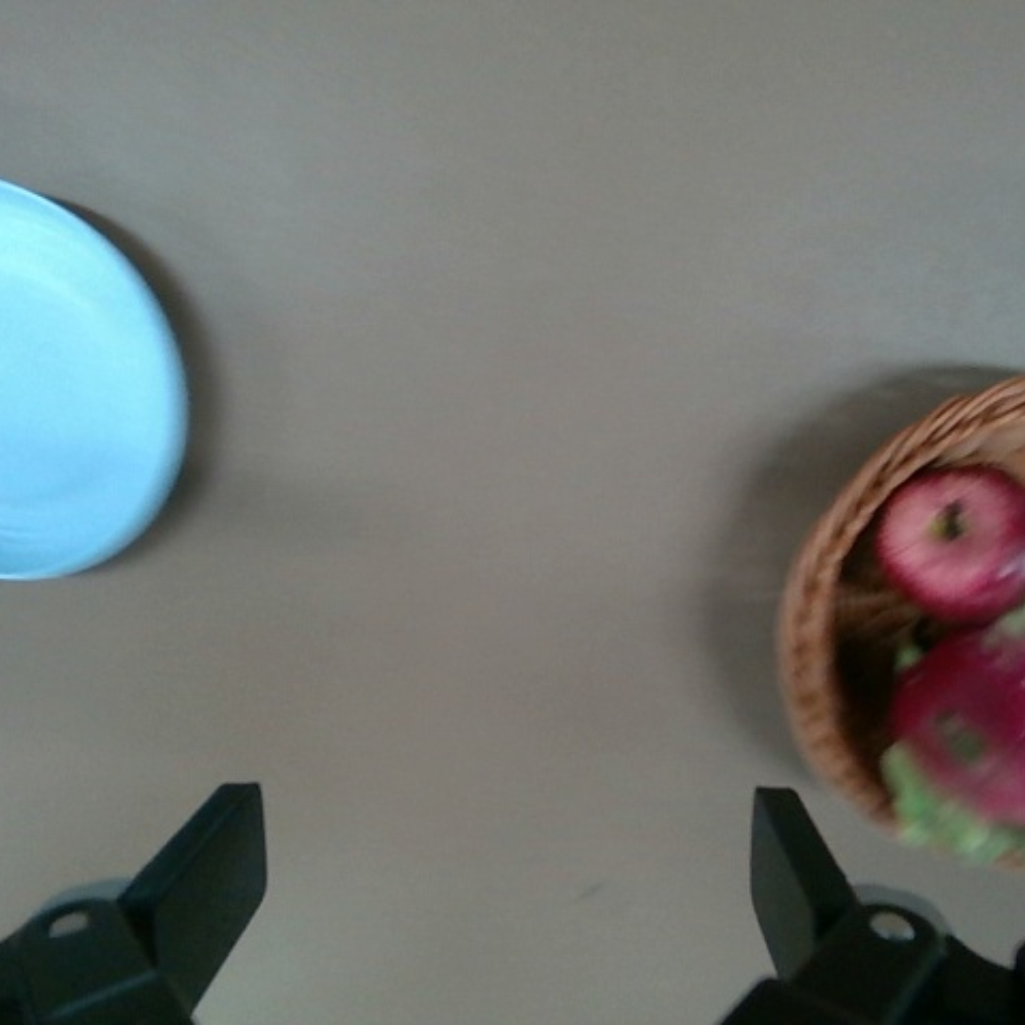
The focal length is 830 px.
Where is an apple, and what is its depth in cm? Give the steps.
Pixel: (964, 539)
Endpoints: (915, 603), (1009, 478)
Span in pixels = √((1009 - 915)² + (603 - 478)²) = 156 px
Actual span ≈ 6.7 cm
Distance = focal length · actual span / span in pixels = 830 · 6.7 / 156 = 35.6 cm
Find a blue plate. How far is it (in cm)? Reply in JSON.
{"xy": [9, 374], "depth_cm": 41.7}
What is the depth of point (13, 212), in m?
0.393
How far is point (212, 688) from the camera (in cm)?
46.5
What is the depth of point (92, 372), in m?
0.416
